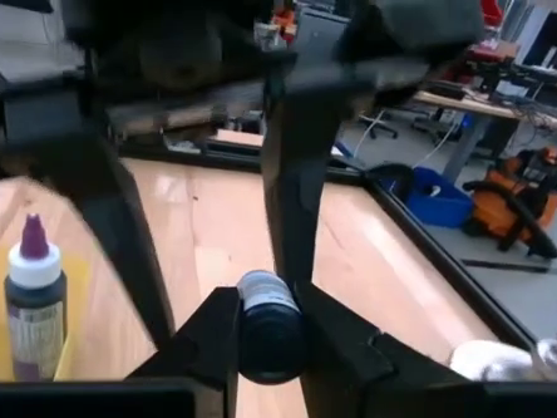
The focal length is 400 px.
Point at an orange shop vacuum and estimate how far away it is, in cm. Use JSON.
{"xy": [522, 192], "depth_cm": 239.0}
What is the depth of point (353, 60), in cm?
13.3
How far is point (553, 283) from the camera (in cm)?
231.4
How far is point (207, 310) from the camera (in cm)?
8.5
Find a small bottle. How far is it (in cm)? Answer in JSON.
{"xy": [35, 280], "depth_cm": 22.0}
